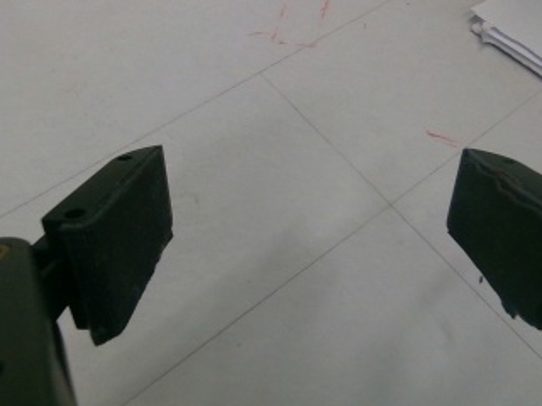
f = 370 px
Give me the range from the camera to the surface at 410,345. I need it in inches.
4.8 inches.
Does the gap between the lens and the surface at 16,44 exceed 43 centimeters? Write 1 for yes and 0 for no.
0
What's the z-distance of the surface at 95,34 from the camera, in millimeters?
201 millimeters.
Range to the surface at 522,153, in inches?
6.0 inches.
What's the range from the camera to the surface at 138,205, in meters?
0.086 meters.
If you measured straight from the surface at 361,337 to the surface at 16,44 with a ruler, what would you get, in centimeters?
22.6 centimeters.
